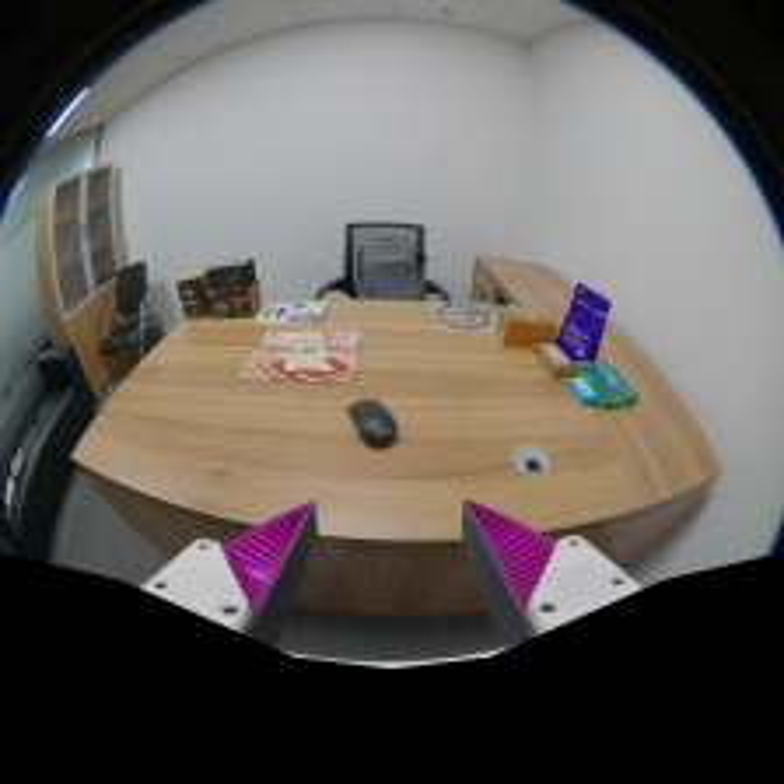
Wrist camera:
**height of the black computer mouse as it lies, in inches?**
1.2 in.

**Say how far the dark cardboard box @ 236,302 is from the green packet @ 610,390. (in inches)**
40.4 in.

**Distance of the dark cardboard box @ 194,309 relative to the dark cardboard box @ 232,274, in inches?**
8.0 in.

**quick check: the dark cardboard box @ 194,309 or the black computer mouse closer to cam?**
The black computer mouse.

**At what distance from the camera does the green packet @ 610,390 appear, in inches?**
22.6 in.

